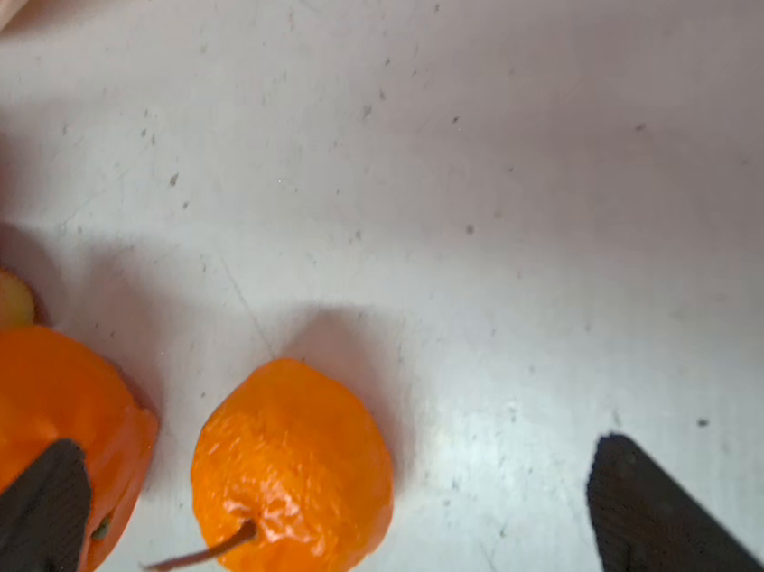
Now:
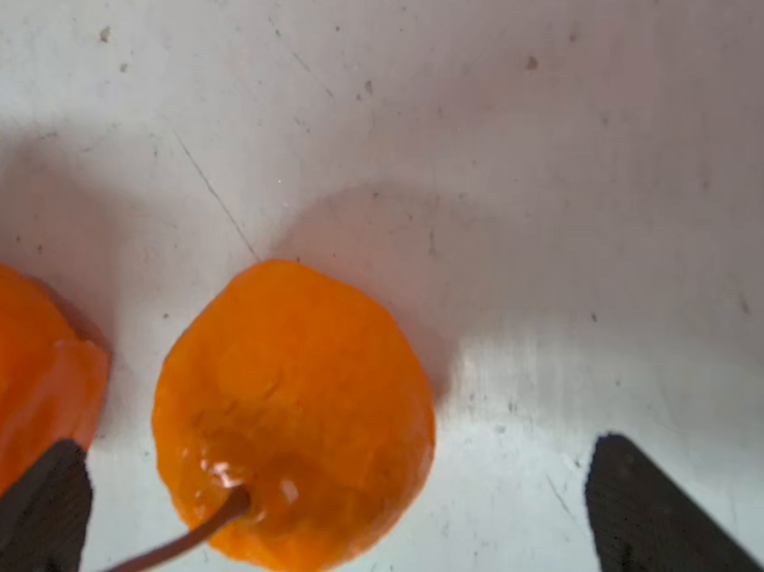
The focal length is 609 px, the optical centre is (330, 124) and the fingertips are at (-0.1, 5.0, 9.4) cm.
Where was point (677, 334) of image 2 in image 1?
[571, 436]
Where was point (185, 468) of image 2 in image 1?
[212, 507]
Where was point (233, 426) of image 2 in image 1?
[247, 479]
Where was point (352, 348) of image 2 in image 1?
[335, 428]
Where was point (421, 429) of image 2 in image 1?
[380, 493]
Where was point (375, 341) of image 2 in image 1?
[352, 424]
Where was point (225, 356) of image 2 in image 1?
[244, 428]
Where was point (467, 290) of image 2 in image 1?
[423, 392]
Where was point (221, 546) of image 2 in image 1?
[232, 567]
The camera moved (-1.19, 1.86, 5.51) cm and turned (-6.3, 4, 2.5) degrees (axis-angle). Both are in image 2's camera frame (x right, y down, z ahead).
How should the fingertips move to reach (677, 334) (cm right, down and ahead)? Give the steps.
In image 1: (571, 436)
Lens distortion: small
Without the rotation = (571, 436) rotated by (6.3, -4, -2.5) degrees = (524, 340)
Disparity in x = 524 − 677 = -153 px
Pixels from centre = 524 − 330 = 194 px
Depth = (focal length × move right − pixels from centre × move ahead) / disparity = (609 × (-1.19) − 194 × 5.51) / (-153) = (-724.71 − 1068.94) / (-153) = -1793.65 / (-153) = 11.7 cm
Right of the camera ≈ 6.7 cm
Down from the camera ≈ 3.8 cm
Offset = (right, down, depth) − fingertips = (6.7, 3.8, 11.7) − (-0.1, 5.0, 9.4) = (6.8, -1.2, 2.3) cm
Between the fingers? no
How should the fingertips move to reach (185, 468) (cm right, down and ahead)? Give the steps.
In image 1: (212, 507)
Lens distortion: small, but non-square pixels can throw off triangulation
Depth ≈ 11.3 cm
Right of the camera ≈ -2.7 cm
Down from the camera ≈ 6.0 cm
Offset = (right, down, depth) − fingertips = (-2.7, 6.0, 11.3) − (-0.1, 5.0, 9.4) = (-2.6, 1.0, 1.9) cm
Between the fingers? maybe
